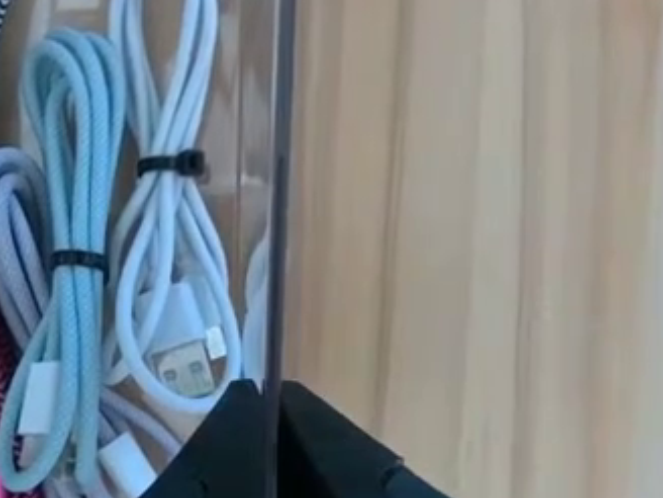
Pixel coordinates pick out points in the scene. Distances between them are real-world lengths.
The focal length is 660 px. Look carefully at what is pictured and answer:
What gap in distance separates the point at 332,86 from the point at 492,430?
10.5 cm

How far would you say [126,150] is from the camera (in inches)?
6.54

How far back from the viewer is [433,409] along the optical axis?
0.192 meters

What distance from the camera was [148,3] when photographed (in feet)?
0.561

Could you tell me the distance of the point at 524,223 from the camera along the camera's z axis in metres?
0.193

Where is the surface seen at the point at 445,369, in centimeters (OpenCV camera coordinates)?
(3.1, 3.4, 19.2)

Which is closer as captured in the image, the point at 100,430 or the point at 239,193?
the point at 100,430

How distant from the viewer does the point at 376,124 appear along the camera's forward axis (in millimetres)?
187

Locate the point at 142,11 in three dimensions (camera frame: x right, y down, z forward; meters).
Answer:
(-0.049, -0.061, 0.168)

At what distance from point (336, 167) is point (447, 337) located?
56 millimetres

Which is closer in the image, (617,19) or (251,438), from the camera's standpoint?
(251,438)

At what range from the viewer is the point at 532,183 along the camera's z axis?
0.633 feet

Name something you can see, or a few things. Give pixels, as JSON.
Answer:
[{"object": "clear plastic tray", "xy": [281, 167]}]

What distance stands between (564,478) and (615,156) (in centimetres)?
9.0

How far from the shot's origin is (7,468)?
5.54 inches

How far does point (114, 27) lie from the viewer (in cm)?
16.3

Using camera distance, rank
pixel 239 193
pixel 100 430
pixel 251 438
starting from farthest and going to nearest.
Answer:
pixel 239 193 → pixel 100 430 → pixel 251 438

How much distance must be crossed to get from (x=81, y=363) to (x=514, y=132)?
129 millimetres
